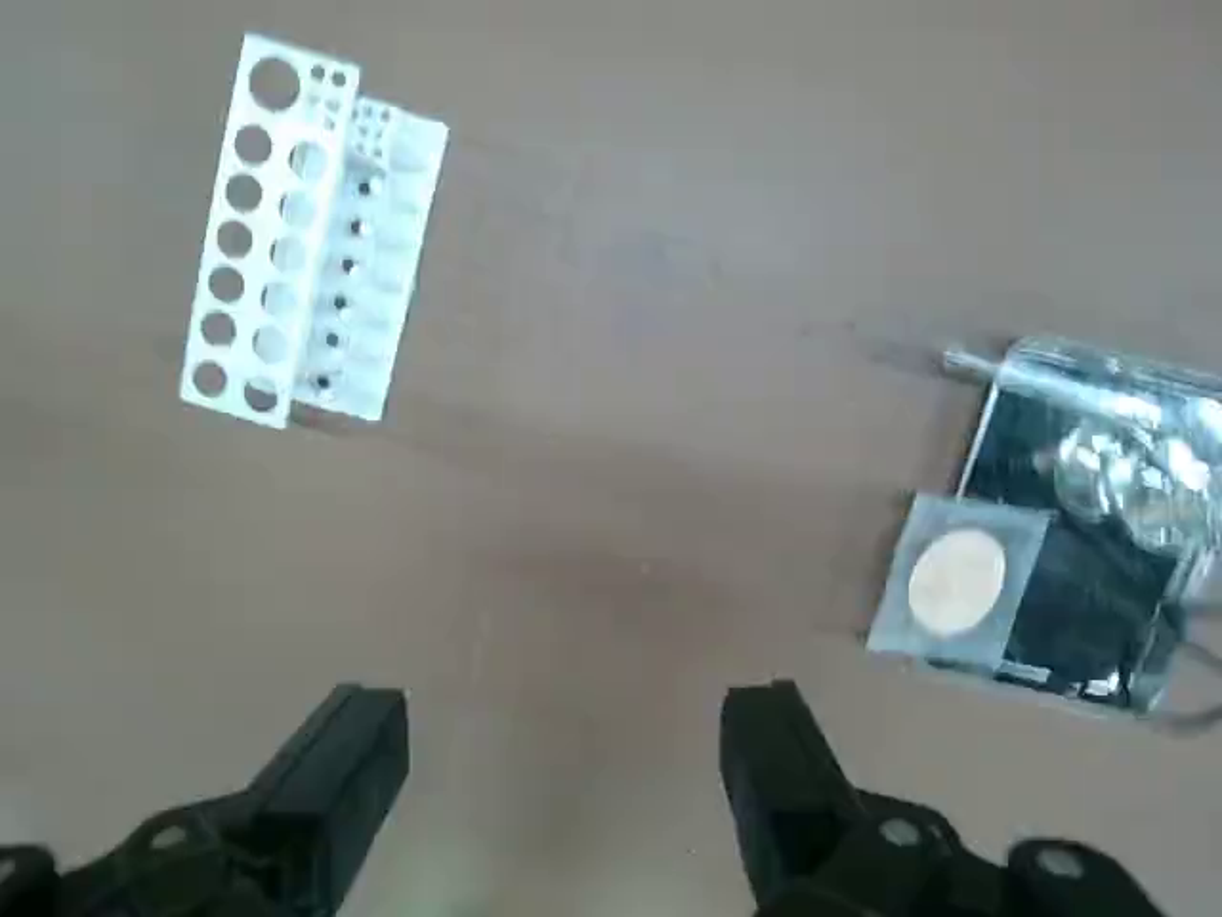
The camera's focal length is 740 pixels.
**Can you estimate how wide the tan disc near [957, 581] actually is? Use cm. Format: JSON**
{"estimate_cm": 8.3}

